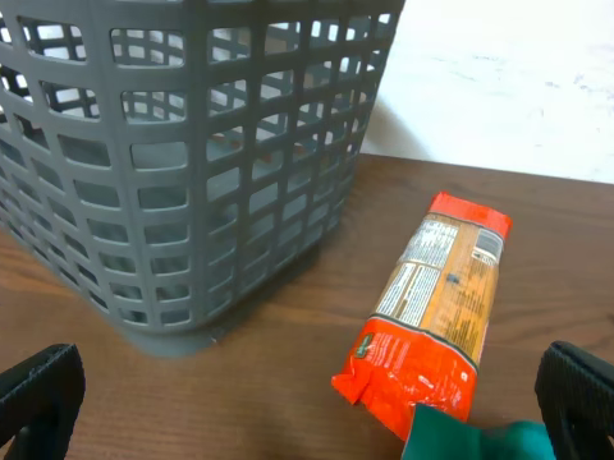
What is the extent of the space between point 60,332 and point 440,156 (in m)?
0.518

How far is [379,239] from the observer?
1.432 feet

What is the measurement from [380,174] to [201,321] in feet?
1.217

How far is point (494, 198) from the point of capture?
0.534 metres

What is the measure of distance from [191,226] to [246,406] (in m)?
0.131

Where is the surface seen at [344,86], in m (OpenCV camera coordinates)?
(0.024, -0.091, 0.261)

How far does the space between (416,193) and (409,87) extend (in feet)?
0.487

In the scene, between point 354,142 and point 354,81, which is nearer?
point 354,81

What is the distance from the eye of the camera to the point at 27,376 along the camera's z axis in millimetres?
77

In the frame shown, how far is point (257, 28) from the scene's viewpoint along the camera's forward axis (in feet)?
0.561

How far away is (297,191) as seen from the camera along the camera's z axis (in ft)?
0.923

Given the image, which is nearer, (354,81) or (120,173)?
(120,173)

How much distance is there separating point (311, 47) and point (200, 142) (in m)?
0.081

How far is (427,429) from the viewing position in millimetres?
221

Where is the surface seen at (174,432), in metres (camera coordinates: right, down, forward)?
(-0.079, 0.122, 0.250)

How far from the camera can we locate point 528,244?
0.452m

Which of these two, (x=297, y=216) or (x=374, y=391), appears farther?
(x=297, y=216)

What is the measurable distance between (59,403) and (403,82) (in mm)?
551

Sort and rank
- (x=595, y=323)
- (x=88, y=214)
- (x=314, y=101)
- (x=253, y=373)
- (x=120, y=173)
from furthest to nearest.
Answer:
(x=595, y=323) → (x=253, y=373) → (x=314, y=101) → (x=88, y=214) → (x=120, y=173)

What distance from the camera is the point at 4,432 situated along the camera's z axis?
7.0 cm

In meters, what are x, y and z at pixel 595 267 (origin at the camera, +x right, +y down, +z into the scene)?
(0.305, 0.040, 0.429)

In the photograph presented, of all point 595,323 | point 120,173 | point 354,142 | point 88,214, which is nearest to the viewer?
point 120,173

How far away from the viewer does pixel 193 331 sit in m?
0.292
